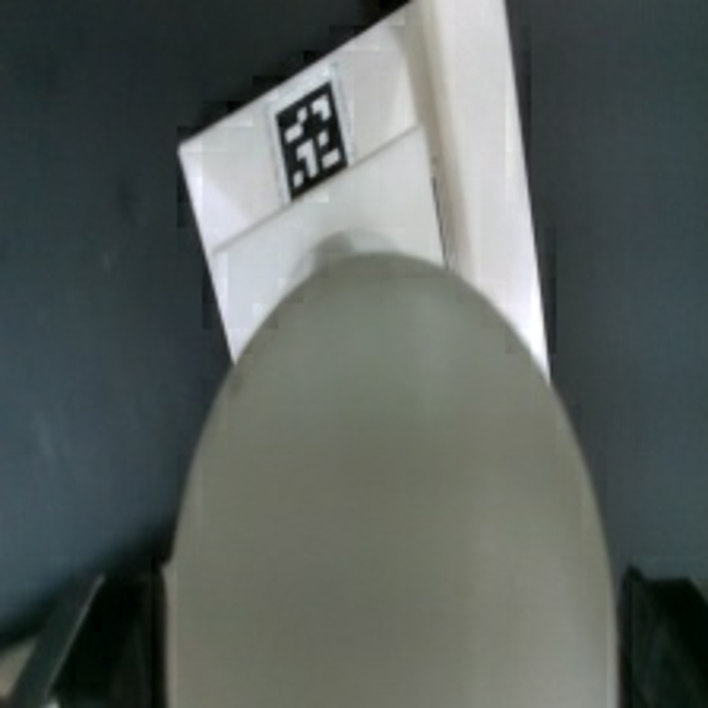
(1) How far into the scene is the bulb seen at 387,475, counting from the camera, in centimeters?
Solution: Approx. 6.7 cm.
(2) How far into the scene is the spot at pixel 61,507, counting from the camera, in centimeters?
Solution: Approx. 19.6 cm.
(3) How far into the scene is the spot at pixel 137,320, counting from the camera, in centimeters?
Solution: Approx. 18.7 cm.
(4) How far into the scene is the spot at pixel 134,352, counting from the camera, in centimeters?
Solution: Approx. 18.9 cm.
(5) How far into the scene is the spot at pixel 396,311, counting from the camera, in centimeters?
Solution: Approx. 6.5 cm.
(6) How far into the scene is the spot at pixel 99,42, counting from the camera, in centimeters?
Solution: Approx. 16.9 cm.
